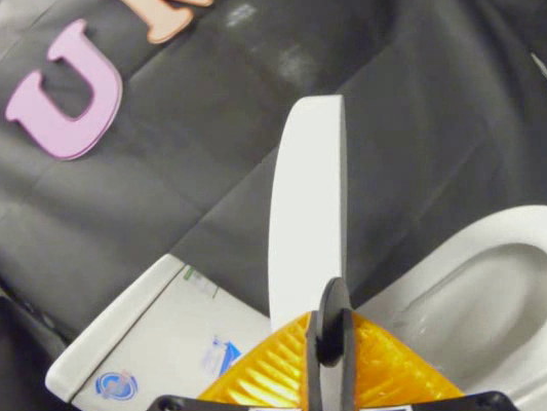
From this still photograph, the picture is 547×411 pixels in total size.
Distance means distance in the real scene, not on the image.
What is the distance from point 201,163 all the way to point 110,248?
0.283m

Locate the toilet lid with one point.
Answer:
[308,203]

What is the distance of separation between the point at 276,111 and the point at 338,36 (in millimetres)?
233

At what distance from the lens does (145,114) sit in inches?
24.62

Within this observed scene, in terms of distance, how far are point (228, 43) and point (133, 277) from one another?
579 millimetres

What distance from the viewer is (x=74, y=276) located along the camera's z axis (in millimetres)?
639

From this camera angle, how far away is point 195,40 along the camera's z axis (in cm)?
60.6

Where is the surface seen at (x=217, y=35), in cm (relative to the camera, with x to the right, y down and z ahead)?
(-13.2, -39.4, 60.6)

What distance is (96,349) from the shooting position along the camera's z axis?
0.873 ft

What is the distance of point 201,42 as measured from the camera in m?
0.607

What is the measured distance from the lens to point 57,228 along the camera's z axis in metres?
0.636

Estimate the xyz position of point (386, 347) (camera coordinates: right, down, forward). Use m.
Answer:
(0.038, 0.059, 0.106)

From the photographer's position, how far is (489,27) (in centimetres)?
61.1

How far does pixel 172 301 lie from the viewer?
0.389 m

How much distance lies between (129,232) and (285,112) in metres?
0.419
